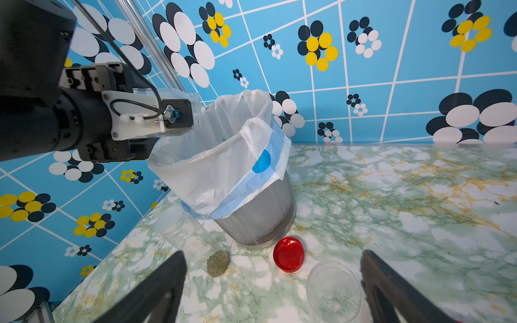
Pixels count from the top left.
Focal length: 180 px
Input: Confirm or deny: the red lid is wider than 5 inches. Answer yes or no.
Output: no
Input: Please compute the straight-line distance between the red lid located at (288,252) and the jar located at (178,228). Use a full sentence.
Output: The distance separating the red lid located at (288,252) and the jar located at (178,228) is roughly 8.8 inches.
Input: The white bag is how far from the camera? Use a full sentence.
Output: The camera is separated from the white bag by 10.0 inches.
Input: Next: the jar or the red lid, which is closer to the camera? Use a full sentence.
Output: In the depth comparison of the jar and the red lid, the closer one is the jar.
